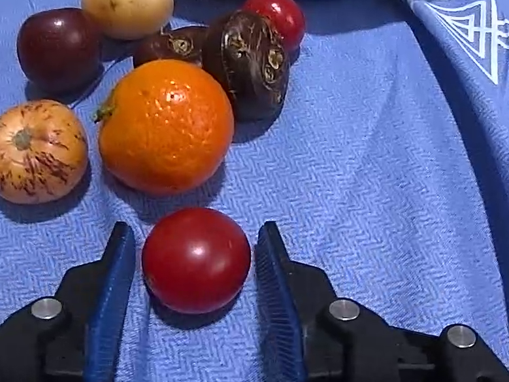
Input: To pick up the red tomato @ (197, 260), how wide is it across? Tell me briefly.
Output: The real-world width of the red tomato @ (197, 260) is close to 0.031 metres.
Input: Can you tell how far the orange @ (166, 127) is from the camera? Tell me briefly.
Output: The camera sees the orange @ (166, 127) at a depth of 0.119 metres.
